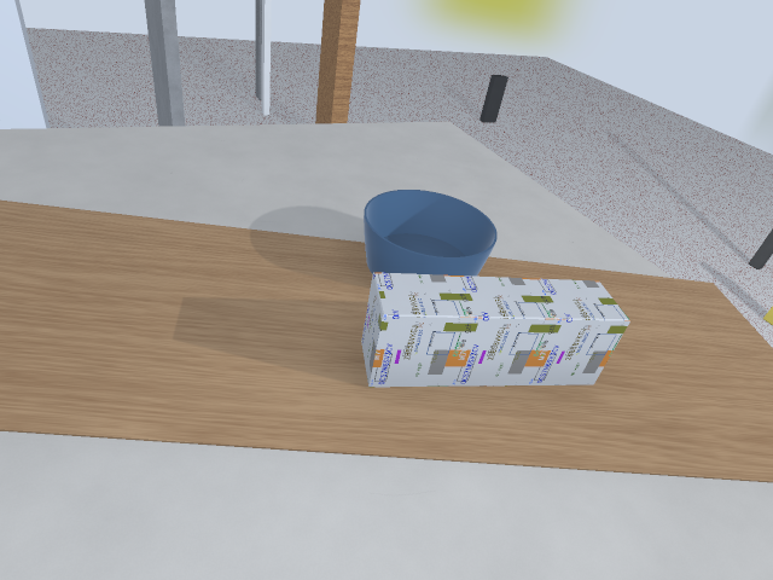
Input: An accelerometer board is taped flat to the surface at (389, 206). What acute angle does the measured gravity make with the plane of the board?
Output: 9 degrees.
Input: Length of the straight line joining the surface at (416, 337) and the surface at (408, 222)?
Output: 19 centimeters.
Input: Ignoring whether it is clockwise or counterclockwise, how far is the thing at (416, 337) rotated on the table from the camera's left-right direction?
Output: 9 degrees.
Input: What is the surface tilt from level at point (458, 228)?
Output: 79 degrees.
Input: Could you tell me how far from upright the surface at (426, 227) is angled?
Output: 12 degrees.
